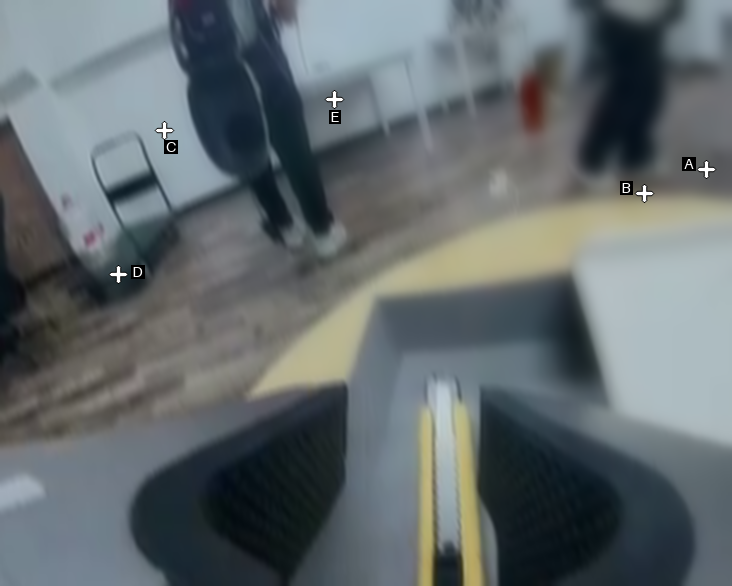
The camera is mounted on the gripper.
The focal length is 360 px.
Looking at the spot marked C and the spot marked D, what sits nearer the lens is the spot marked D.
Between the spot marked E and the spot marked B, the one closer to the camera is the spot marked B.
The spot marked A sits 3.8 ft from the camera.
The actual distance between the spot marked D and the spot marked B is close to 9.0 ft.
